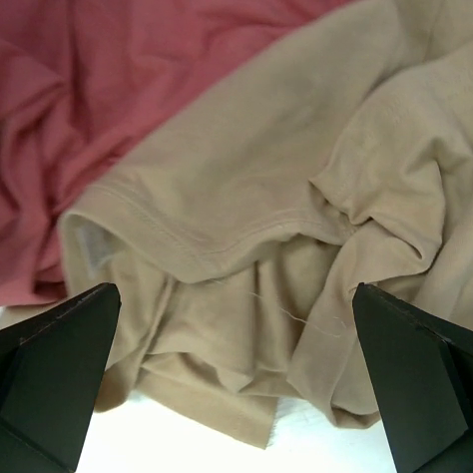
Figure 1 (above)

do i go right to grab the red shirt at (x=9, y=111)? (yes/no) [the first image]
no
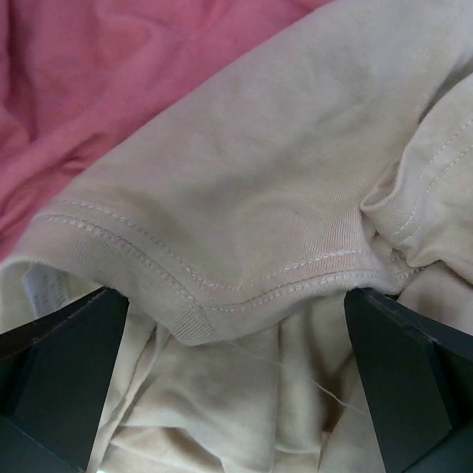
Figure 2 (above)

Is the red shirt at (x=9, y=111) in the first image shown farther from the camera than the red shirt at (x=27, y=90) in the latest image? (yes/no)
yes
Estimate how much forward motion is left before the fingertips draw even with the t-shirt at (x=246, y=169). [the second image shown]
28mm
